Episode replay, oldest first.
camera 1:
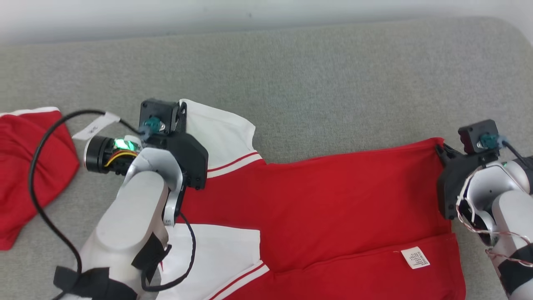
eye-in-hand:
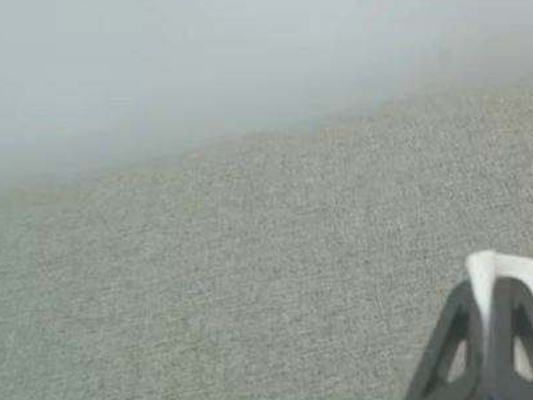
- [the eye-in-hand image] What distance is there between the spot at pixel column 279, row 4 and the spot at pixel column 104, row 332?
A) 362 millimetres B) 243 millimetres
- B
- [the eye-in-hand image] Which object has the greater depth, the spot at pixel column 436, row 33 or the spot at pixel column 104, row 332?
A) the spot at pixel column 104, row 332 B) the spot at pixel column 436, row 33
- B
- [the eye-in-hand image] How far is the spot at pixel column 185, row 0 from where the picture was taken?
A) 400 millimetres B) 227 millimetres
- A
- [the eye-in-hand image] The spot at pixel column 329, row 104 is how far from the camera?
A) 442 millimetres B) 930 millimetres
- A
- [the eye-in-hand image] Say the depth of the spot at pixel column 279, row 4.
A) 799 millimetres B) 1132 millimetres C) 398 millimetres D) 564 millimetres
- C
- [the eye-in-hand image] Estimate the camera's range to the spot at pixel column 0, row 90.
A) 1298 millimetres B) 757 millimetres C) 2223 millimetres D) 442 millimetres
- D
